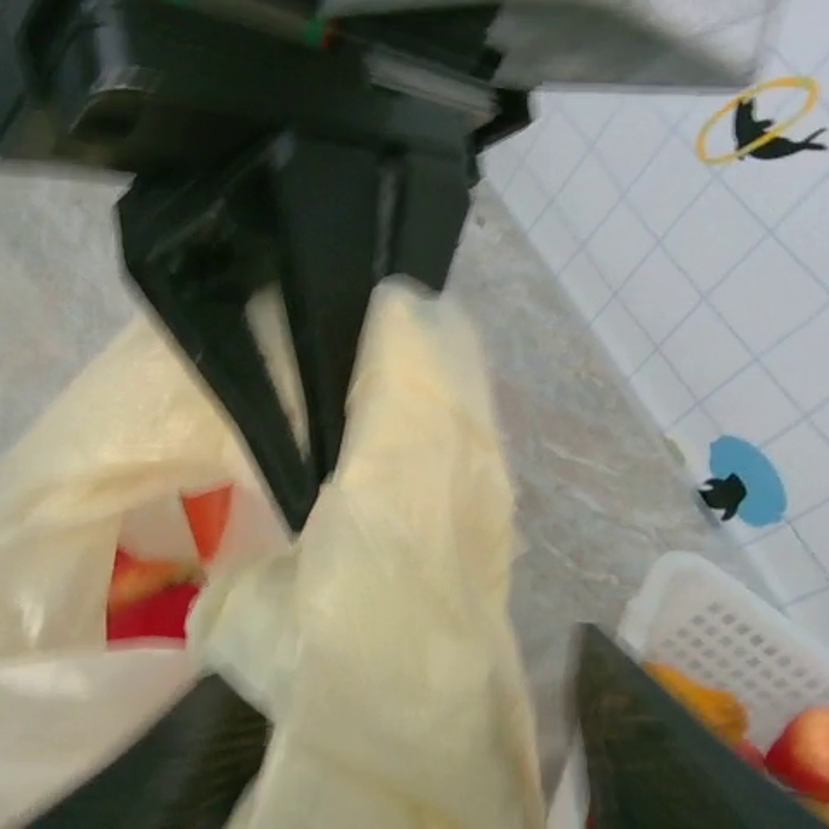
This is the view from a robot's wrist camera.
You point straight at the red fruit @ 824,755 after moving 0.23 m to the right and 0.26 m down.
From the hand's current position, the white basket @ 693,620 is to the right.
Projected onto the approach axis, the distance from the fingertips to the red fruit @ 824,755 comes to 0.18 m.
